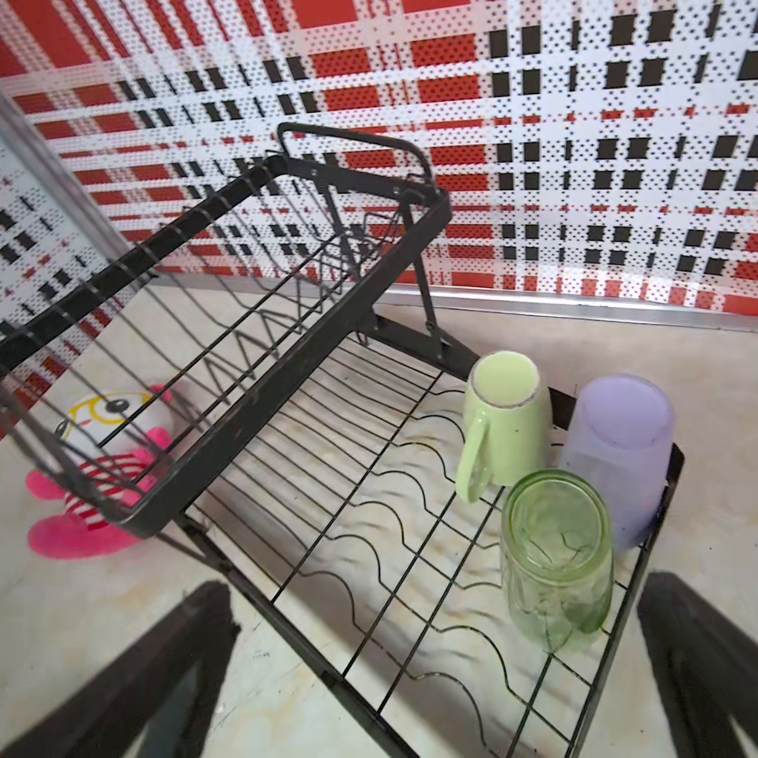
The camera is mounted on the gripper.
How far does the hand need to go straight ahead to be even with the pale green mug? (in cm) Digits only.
22.6
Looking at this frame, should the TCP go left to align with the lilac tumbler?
no
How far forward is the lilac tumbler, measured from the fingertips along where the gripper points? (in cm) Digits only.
16.1
